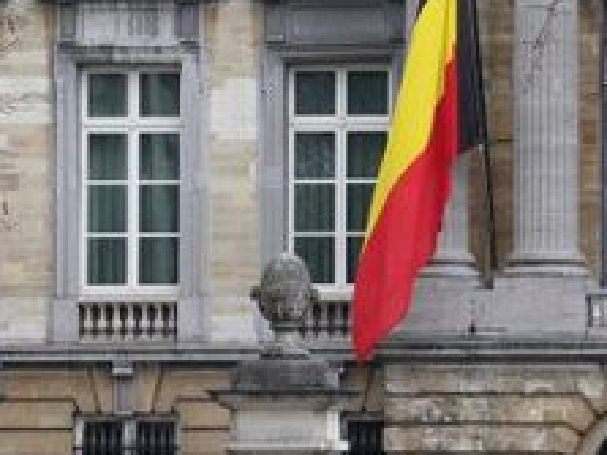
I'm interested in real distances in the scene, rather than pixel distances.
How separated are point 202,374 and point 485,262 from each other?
3436 mm

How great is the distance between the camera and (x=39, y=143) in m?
70.3

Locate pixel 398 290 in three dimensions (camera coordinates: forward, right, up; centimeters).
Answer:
(6374, 99, -65)

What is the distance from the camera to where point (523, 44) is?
67.6 m

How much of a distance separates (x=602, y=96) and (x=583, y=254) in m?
1.95

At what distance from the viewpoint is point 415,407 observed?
224ft

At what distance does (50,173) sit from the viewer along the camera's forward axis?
70.3 m

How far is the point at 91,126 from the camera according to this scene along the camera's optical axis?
231 ft

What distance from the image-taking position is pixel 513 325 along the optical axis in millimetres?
68147

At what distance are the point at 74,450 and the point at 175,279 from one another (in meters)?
2.41

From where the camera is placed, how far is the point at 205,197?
230ft

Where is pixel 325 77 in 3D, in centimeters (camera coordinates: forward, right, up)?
(7029, 25, 171)

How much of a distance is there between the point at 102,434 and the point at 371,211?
548 cm

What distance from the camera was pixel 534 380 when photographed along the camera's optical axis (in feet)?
223

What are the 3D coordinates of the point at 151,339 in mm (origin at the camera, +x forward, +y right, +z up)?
(69848, -1727, -1265)

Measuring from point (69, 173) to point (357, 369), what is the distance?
4.17m

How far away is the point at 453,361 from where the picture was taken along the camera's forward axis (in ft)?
224

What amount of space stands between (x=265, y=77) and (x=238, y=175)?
1160 mm
